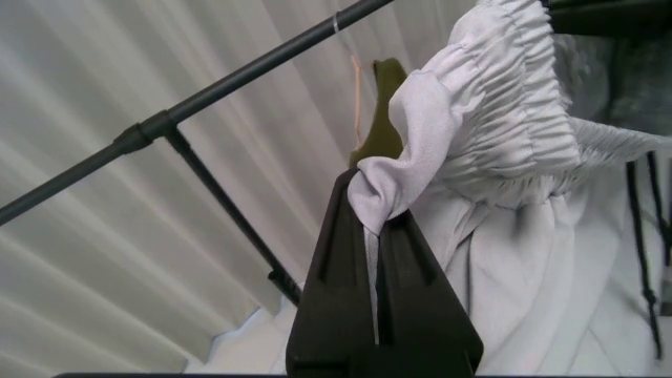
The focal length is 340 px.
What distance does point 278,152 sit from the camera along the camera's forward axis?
1238 mm

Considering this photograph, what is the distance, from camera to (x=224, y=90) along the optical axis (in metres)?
0.525

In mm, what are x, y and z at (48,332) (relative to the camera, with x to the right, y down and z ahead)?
(-1010, 503, 1193)

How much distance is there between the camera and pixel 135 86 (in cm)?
100.7

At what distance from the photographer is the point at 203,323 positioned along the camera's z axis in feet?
4.999

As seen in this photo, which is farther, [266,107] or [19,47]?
[266,107]

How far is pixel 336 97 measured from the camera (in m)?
1.242

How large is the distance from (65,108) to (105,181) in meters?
0.252

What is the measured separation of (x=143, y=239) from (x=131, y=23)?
726 millimetres

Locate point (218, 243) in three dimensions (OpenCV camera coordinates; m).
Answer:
(-0.463, 0.213, 1.372)

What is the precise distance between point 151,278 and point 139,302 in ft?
0.348

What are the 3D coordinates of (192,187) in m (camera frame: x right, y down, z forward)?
(-0.522, -0.011, 1.258)

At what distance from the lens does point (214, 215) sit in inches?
52.64

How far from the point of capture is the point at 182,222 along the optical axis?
4.154 ft

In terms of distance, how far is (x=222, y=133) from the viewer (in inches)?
45.97

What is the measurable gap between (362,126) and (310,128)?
8.07 inches

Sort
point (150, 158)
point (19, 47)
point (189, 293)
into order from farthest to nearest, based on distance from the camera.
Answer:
point (189, 293) → point (150, 158) → point (19, 47)

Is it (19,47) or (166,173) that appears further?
(166,173)

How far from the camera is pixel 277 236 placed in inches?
56.28

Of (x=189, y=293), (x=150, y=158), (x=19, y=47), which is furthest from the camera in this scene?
(x=189, y=293)

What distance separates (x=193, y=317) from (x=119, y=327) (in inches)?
11.14

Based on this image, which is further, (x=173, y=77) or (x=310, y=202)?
(x=310, y=202)

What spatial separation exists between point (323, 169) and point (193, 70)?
0.577 metres
